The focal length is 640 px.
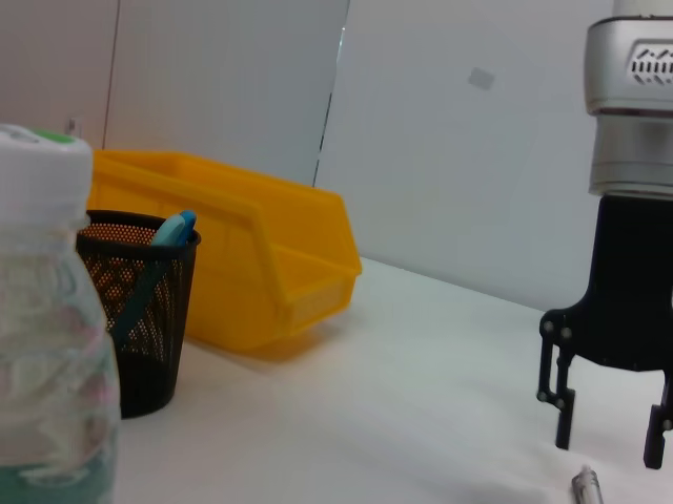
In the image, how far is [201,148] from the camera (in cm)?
67.1

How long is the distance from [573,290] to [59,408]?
76.3cm

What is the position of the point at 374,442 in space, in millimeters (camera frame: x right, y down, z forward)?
(28, 118, 404)

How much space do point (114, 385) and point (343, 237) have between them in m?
0.408

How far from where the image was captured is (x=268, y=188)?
23.04 inches

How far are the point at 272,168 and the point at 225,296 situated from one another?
0.368 metres

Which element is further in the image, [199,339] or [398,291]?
[398,291]

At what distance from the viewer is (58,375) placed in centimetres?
14.5

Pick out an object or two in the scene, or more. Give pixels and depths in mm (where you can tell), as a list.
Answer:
- upright water bottle [48,314]
- yellow open bin [251,263]: 456 mm
- black mesh pen holder [137,314]

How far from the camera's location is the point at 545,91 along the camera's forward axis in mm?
784

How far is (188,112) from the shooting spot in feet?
2.094

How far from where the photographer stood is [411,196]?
86.4cm

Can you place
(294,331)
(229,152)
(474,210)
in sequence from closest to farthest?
(294,331) < (229,152) < (474,210)

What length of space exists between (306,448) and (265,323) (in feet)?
0.360

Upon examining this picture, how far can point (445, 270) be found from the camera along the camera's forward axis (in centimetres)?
86.5

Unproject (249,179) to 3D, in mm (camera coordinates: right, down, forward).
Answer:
(-74, -70, 594)

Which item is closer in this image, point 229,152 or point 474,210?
point 229,152

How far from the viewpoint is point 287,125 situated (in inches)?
32.25
